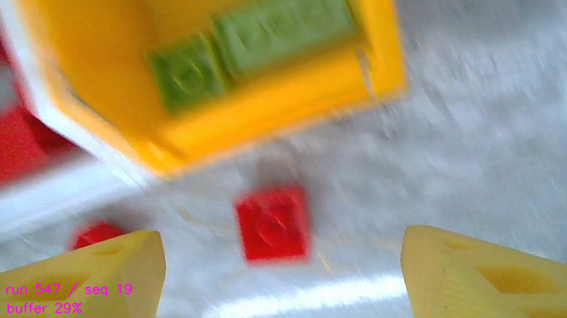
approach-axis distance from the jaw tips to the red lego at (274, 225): 6.9 centimeters
